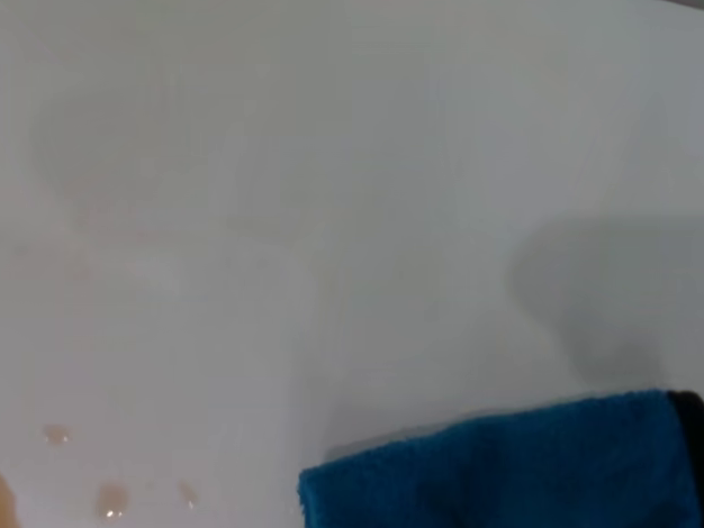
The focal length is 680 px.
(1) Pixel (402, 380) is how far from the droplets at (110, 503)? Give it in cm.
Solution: Somewhere around 9.3 cm.
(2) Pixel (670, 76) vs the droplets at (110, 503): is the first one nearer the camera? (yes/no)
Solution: no
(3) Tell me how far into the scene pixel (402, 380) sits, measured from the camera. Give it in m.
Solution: Looks like 0.211 m.
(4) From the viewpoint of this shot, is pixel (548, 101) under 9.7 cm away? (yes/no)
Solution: no
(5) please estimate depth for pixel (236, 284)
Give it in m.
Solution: 0.223 m or so.
